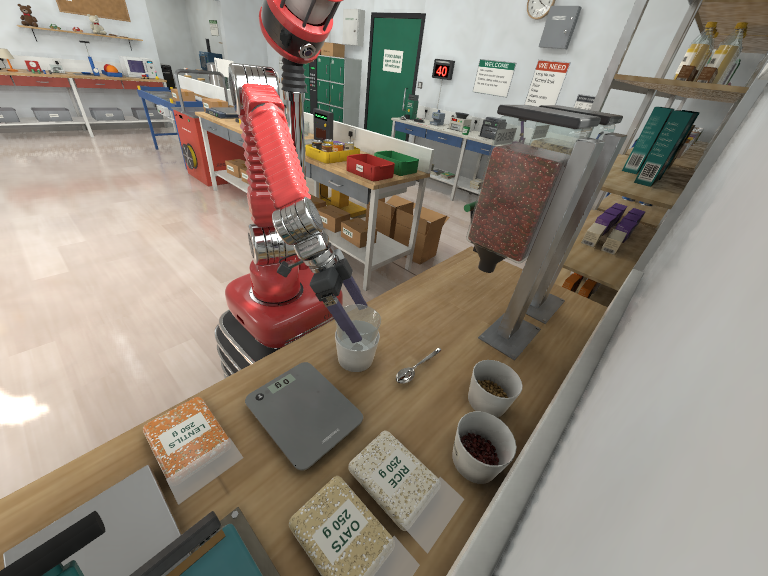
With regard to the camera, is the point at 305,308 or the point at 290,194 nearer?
the point at 290,194

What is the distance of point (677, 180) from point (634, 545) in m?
1.874

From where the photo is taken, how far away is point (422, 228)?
2834 millimetres

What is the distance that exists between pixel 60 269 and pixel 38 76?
14.495 ft

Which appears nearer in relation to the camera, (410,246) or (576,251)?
(576,251)

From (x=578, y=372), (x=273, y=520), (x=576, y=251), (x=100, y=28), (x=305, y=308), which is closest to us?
(x=273, y=520)

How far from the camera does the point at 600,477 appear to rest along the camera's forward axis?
0.219 meters

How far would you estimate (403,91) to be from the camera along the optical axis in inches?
203.91

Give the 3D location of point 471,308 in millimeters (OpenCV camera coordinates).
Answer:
(297, 70, 1092)

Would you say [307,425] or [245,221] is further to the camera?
[245,221]

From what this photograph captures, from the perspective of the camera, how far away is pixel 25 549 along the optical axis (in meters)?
0.460

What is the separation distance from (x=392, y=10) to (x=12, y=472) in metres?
6.253

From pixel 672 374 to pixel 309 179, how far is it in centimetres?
497.9

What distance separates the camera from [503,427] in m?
0.644

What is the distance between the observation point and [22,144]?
4640 millimetres

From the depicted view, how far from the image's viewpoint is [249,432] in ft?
2.167

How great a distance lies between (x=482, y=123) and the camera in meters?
4.479

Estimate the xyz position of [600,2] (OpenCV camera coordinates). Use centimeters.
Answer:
(221.2, -291.7, 328.8)

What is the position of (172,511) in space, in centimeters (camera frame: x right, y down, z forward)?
(-35.3, 37.3, 53.7)

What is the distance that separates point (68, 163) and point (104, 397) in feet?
14.304

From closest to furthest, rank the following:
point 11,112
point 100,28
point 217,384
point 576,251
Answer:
point 217,384, point 576,251, point 11,112, point 100,28

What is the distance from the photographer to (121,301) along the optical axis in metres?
2.184

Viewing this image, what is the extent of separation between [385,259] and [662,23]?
351.3 centimetres
